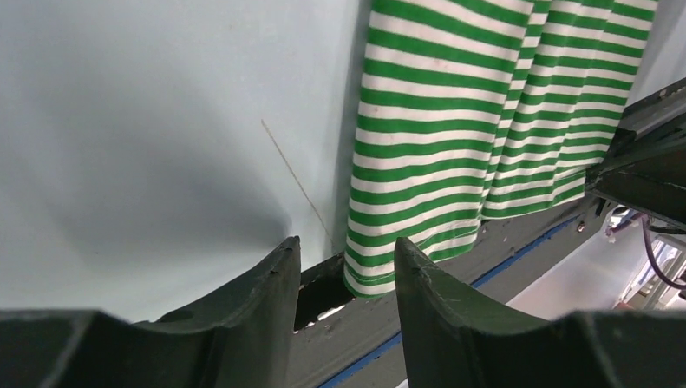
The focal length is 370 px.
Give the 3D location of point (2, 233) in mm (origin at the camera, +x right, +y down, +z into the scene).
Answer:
(-86, 10, 95)

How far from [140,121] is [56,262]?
0.154ft

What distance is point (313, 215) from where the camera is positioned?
15.4 centimetres

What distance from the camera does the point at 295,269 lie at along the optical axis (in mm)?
143

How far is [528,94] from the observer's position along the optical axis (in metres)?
0.20

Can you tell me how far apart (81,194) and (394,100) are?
0.10 m

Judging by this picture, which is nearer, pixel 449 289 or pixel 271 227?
pixel 449 289

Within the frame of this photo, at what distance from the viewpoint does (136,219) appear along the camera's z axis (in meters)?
0.11

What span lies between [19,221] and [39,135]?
0.02m

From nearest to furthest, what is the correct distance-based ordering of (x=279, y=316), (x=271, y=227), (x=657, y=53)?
(x=279, y=316)
(x=271, y=227)
(x=657, y=53)

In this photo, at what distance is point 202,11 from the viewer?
9.8 cm

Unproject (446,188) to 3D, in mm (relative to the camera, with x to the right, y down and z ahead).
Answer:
(52, -3, 186)

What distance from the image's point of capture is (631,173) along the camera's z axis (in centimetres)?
26.2

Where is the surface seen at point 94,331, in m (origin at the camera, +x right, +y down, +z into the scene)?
(-0.026, 0.014, 0.039)

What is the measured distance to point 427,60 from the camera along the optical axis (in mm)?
144

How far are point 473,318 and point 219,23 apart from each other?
0.315 ft

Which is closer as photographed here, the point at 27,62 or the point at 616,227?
the point at 27,62

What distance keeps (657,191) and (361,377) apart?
24.2 cm

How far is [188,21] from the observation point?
0.10 metres

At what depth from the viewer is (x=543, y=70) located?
192mm

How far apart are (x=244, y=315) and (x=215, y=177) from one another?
0.185 feet

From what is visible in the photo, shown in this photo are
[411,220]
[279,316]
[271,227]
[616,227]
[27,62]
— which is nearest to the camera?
[27,62]

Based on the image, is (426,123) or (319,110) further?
(426,123)
